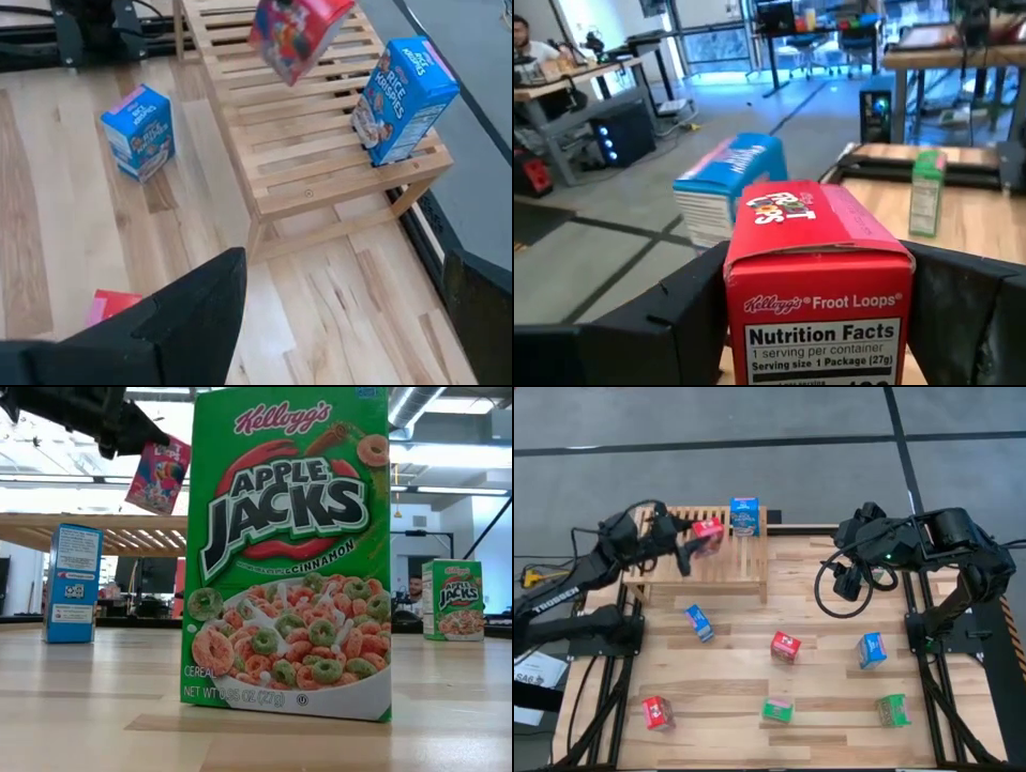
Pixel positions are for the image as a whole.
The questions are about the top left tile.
The real-world distance between pixel (x=236, y=94) and pixel (x=466, y=140) is approximately 1.673 m.
From pixel (x=234, y=185) to the red box near (x=300, y=23) it is 0.294 m.
The distance between the lens and the red box near (x=300, y=23) is 0.363 m.
